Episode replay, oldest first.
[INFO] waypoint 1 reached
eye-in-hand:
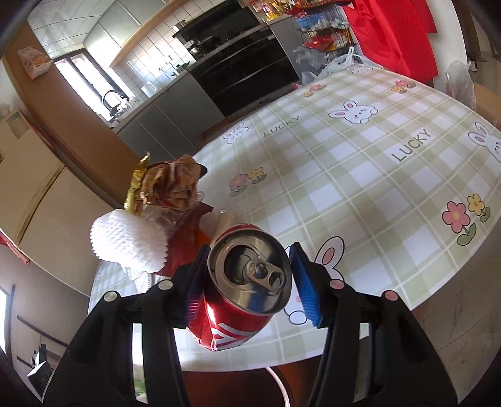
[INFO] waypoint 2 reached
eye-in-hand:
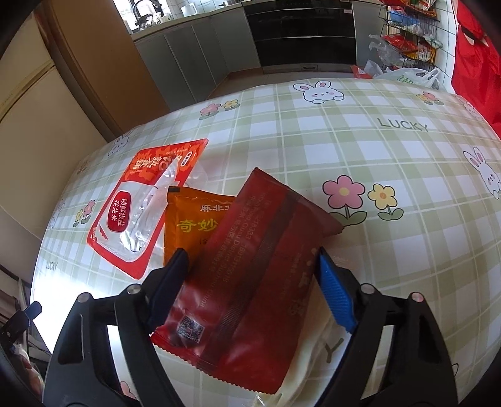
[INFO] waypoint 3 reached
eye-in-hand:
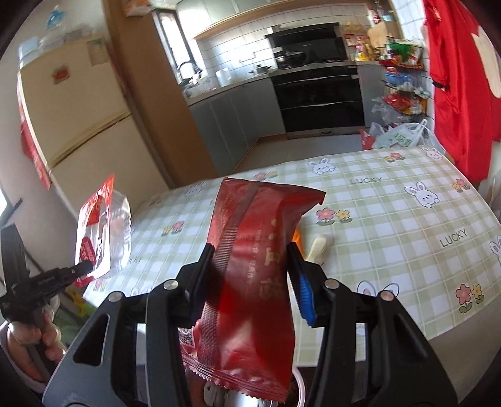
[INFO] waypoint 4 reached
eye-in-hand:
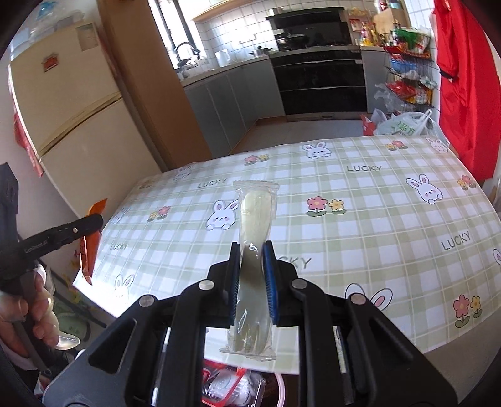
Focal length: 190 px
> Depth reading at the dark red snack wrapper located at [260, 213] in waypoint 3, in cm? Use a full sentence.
The distance between the lens and the dark red snack wrapper located at [260, 213] in waypoint 3 is 11.7 cm.
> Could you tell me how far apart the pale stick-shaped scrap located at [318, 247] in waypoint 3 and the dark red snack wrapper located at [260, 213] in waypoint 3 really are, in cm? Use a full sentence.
A straight line from the pale stick-shaped scrap located at [318, 247] in waypoint 3 to the dark red snack wrapper located at [260, 213] in waypoint 3 would be 25.9 cm long.
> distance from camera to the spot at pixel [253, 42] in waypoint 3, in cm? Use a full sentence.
Relative to the camera, the spot at pixel [253, 42] in waypoint 3 sits at a depth of 188.0 cm.
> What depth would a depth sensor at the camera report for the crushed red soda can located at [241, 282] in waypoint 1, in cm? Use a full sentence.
The camera's distance to the crushed red soda can located at [241, 282] in waypoint 1 comes out to 9.1 cm.
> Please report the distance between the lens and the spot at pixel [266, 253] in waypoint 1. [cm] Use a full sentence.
Measured from the camera, the spot at pixel [266, 253] in waypoint 1 is 10.4 cm away.
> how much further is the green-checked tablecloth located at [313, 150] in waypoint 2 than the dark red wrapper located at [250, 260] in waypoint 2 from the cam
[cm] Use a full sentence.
The front-to-back separation from the dark red wrapper located at [250, 260] in waypoint 2 back to the green-checked tablecloth located at [313, 150] in waypoint 2 is 9.4 cm.
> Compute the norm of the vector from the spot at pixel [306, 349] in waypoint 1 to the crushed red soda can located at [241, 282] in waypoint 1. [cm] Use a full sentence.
The direct distance between the spot at pixel [306, 349] in waypoint 1 and the crushed red soda can located at [241, 282] in waypoint 1 works out to 12.8 cm.
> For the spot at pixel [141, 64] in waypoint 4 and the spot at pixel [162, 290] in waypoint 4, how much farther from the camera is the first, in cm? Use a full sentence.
Subtracting the depth of the spot at pixel [162, 290] in waypoint 4 from that of the spot at pixel [141, 64] in waypoint 4 gives 31.7 cm.
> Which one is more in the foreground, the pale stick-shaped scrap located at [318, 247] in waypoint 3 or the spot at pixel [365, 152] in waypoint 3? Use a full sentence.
Between the pale stick-shaped scrap located at [318, 247] in waypoint 3 and the spot at pixel [365, 152] in waypoint 3, the one closer to the camera is the pale stick-shaped scrap located at [318, 247] in waypoint 3.
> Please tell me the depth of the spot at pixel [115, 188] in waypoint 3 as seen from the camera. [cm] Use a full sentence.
The scene depth at the spot at pixel [115, 188] in waypoint 3 is 67.5 cm.
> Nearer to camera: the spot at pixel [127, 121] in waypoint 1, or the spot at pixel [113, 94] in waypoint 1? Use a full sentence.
Of the spot at pixel [127, 121] in waypoint 1 and the spot at pixel [113, 94] in waypoint 1, the shallower in depth is the spot at pixel [127, 121] in waypoint 1.
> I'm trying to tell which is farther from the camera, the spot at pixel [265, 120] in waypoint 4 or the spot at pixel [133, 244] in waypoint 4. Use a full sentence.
Seen from the camera, of the spot at pixel [265, 120] in waypoint 4 and the spot at pixel [133, 244] in waypoint 4 the further one is the spot at pixel [265, 120] in waypoint 4.
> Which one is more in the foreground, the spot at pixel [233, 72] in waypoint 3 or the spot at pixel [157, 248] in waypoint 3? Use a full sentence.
For the spot at pixel [233, 72] in waypoint 3 versus the spot at pixel [157, 248] in waypoint 3, closer to the camera is the spot at pixel [157, 248] in waypoint 3.
